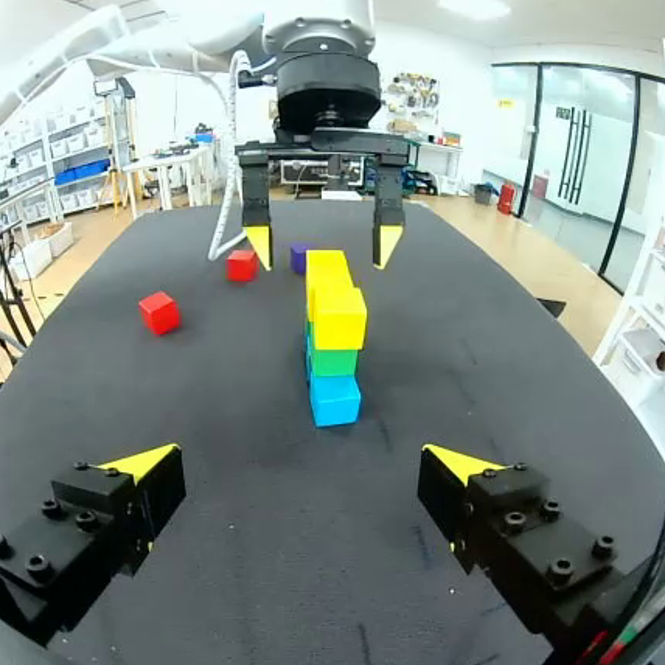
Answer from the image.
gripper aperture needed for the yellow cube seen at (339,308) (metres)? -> Around 0.031 m
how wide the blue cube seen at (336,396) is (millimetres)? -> Around 33 mm
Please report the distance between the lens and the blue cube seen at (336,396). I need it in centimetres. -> Around 21.9 cm
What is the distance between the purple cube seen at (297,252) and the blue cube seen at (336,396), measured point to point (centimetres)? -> Around 23.9 cm
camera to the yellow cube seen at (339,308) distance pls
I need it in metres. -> Around 0.196 m
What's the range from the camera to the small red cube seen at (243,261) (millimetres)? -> Around 385 mm
